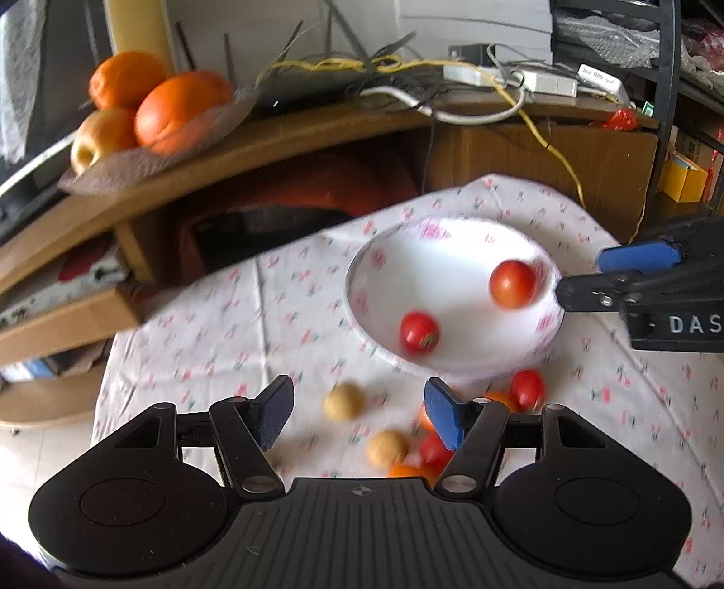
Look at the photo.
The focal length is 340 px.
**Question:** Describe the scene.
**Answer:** A table with a floral cloth holds a white bowl with two red tomatoes in it, and more small red, orange and yellowish round items lie beside it. Behind it, a wooden shelf holds a dish of fruit and a tangle of cables. Black gripper parts with blue pads are visible in the foreground and at the right edge.

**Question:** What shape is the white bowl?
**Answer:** The white bowl is round.

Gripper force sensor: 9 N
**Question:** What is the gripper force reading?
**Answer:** 9 N

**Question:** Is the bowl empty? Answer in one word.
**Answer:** No

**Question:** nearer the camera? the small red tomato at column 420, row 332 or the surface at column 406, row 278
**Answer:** the small red tomato at column 420, row 332

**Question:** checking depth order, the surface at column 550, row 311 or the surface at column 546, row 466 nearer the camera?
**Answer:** the surface at column 546, row 466

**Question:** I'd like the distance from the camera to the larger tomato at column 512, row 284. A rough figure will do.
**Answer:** 25 centimeters

